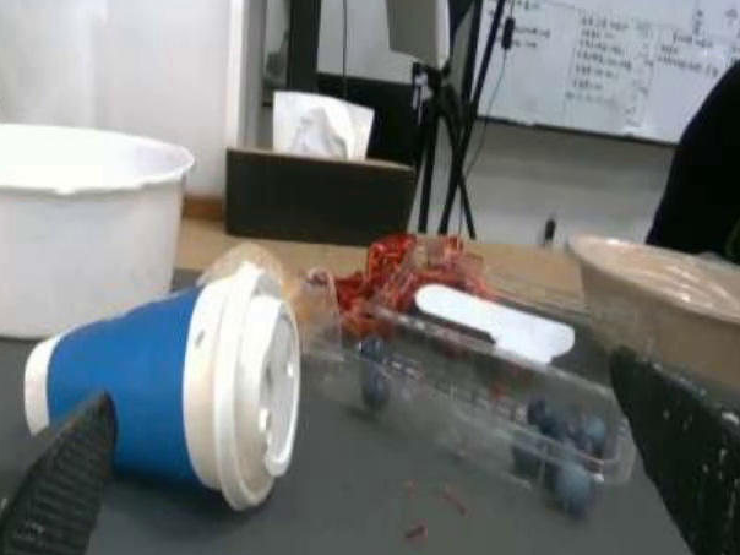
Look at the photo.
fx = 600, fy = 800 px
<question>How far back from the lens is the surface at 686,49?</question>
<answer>271 centimeters</answer>
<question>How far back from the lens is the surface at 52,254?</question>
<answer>38 centimeters</answer>
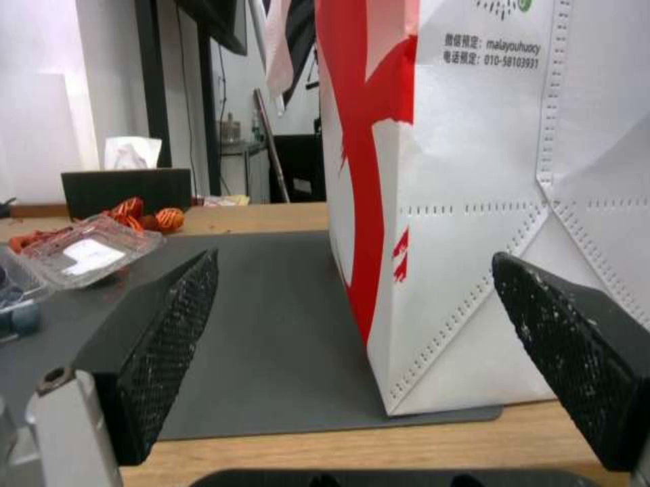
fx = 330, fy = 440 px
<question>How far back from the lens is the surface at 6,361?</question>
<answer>27 centimeters</answer>
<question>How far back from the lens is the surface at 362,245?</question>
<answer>23 centimeters</answer>
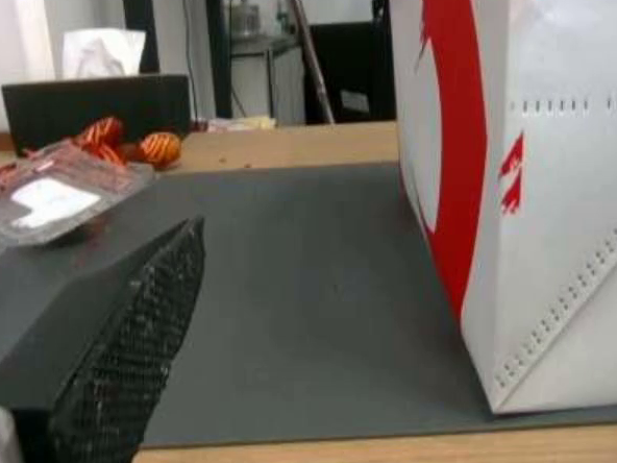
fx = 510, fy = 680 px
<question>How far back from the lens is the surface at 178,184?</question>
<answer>57 centimeters</answer>
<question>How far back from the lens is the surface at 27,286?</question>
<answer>38 centimeters</answer>
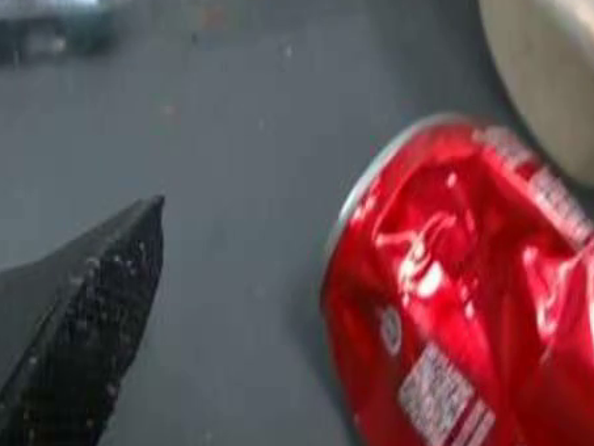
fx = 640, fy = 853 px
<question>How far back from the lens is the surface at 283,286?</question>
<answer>19 centimeters</answer>
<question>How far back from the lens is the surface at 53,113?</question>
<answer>22 centimeters</answer>
